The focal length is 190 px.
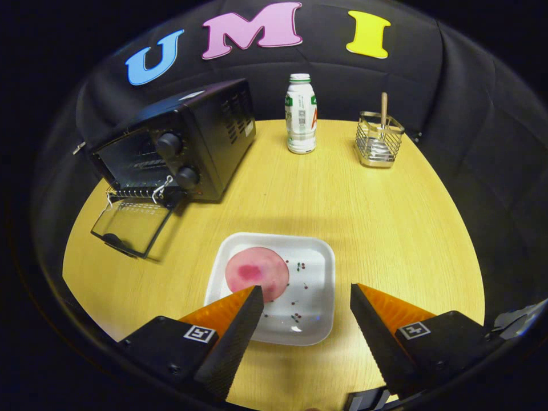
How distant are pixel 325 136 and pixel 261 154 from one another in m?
0.18

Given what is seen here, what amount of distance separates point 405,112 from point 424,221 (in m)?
0.67

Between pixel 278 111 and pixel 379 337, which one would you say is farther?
pixel 278 111

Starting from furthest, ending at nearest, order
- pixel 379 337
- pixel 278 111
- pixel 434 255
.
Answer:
pixel 278 111 → pixel 434 255 → pixel 379 337

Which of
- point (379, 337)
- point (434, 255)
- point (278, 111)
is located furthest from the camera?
point (278, 111)

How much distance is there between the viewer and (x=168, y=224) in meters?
0.33

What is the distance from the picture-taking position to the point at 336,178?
12.96 inches

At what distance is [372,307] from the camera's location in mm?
89

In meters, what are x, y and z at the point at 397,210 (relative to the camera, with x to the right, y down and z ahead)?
(0.200, 0.007, 0.258)

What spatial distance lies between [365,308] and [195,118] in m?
0.29

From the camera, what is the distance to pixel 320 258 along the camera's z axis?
23.3 centimetres

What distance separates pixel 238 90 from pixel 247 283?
38.5 centimetres

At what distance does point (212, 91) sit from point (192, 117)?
79 millimetres

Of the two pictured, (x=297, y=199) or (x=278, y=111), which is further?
(x=278, y=111)

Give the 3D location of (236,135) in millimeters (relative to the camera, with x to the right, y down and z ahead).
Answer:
(-80, -158, 344)

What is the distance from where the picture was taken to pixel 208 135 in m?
0.25

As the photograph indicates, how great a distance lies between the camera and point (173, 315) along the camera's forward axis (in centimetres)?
20.3

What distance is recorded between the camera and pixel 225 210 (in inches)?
12.71

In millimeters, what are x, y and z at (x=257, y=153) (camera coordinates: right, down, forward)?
(-43, -142, 430)

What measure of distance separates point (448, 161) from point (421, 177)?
1.794ft

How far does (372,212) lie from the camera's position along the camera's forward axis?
26.6 centimetres

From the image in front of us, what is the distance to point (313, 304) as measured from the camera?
19.4 cm
